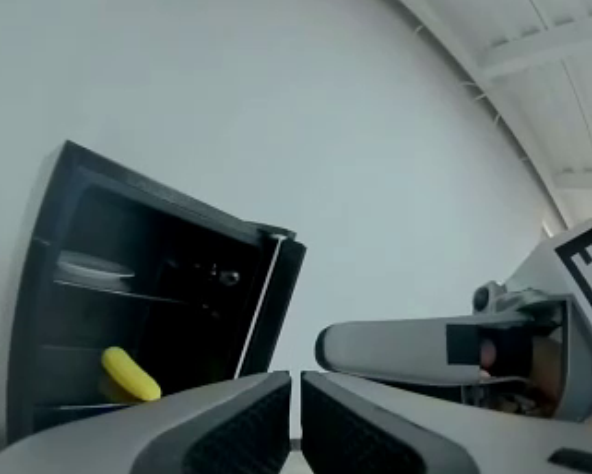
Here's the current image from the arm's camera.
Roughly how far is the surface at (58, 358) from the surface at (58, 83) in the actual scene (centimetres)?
Roughly 87.4 cm
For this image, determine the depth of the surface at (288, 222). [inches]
Roughly 49.4 in
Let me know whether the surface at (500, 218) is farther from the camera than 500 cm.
No
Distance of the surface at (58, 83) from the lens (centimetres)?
Roughly 70.8 cm
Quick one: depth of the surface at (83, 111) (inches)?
Roughly 32.2 in
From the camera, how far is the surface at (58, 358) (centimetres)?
Roughly 49.1 cm
